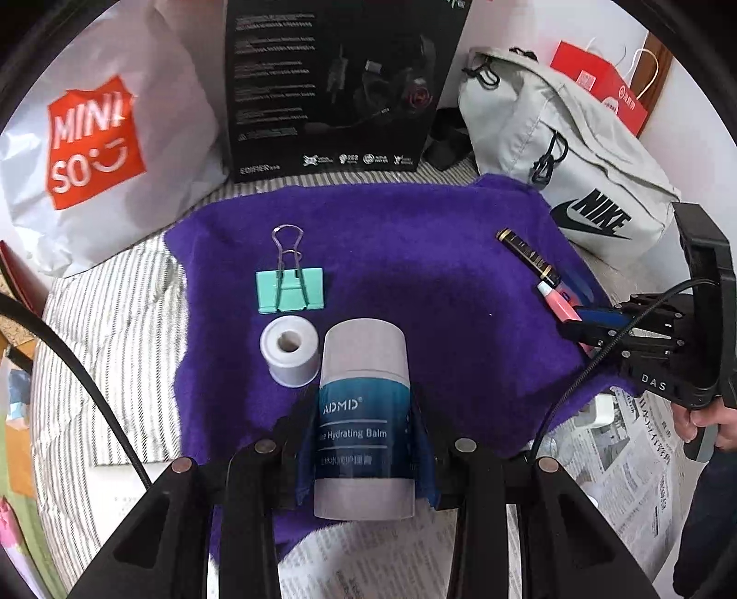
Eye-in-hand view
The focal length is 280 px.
Rotate this image 180 degrees: would the white-and-blue ADMD balm jar then appear lower than the white tape roll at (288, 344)? Answer: No
If the white-and-blue ADMD balm jar and the mint-green binder clip were lined up directly in front of the lens without changing how far each is from it, which would stay fully visible, the mint-green binder clip or the white-and-blue ADMD balm jar? Answer: The white-and-blue ADMD balm jar
Suppose you tipped the photo onto its side so its top edge faced right. Which of the white-and-blue ADMD balm jar or the white tape roll would sit nearer the right edge? Answer: The white tape roll
If the arm drove the camera straight at either of the white tape roll or the white-and-blue ADMD balm jar at the same speed, which would leave more time to stop before impact? Answer: The white tape roll
